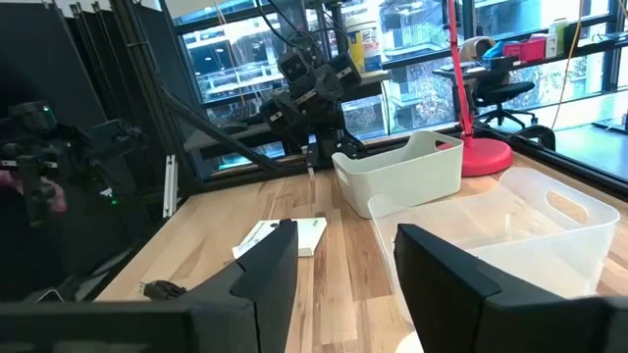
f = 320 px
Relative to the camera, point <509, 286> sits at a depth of 6 centimeters.
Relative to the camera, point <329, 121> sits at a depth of 72 centimeters.
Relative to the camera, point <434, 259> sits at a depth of 8 centimeters.
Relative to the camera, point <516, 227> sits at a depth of 38 centimeters.
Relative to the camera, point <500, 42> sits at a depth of 256 centimeters.
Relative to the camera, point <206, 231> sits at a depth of 57 centimeters.
